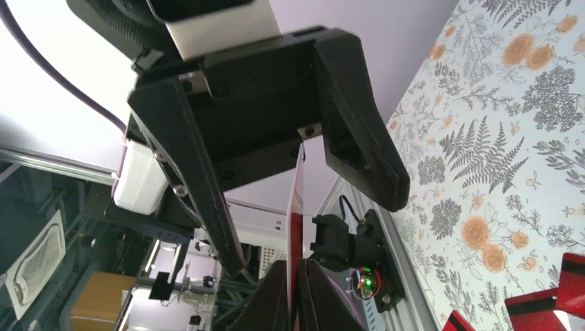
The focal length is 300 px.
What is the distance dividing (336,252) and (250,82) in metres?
0.41

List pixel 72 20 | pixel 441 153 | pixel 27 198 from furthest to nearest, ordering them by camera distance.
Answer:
pixel 27 198 → pixel 72 20 → pixel 441 153

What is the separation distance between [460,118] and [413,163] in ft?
0.38

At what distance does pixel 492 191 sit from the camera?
0.38 metres

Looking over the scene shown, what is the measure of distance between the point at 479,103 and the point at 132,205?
512 millimetres

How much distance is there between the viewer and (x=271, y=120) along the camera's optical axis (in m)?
0.16

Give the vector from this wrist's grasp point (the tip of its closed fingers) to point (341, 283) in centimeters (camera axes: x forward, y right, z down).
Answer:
(58.8, 10.7, 23.4)

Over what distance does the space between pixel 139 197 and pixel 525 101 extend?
500 millimetres

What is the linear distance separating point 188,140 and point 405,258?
0.50m

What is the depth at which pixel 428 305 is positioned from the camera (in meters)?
0.43

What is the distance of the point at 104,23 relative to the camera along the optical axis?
0.18m

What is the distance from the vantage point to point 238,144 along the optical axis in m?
0.16

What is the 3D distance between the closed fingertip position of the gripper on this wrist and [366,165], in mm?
52

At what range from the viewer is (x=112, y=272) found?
13.720ft

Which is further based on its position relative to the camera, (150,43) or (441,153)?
(441,153)

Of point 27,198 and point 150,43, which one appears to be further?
point 27,198

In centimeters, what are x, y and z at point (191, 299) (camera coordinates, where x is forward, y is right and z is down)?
(336.0, -116.9, 150.1)

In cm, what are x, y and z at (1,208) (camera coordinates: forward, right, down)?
(323.9, -322.8, 44.6)

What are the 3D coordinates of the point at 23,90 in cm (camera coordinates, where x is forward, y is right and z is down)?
(69.6, -64.1, -18.4)

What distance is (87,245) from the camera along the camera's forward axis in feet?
13.98

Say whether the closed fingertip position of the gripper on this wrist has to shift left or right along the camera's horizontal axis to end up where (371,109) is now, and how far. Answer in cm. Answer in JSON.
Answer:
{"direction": "right", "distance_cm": 2.6}

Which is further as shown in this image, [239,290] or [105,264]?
[105,264]

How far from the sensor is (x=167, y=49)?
185 mm

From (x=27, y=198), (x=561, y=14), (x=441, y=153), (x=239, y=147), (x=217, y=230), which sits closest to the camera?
(x=217, y=230)

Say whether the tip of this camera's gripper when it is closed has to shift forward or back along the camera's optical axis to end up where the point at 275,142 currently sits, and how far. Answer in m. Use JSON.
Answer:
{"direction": "forward", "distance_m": 0.065}

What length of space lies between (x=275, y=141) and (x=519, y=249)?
0.33 m

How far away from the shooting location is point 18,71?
66.7 centimetres
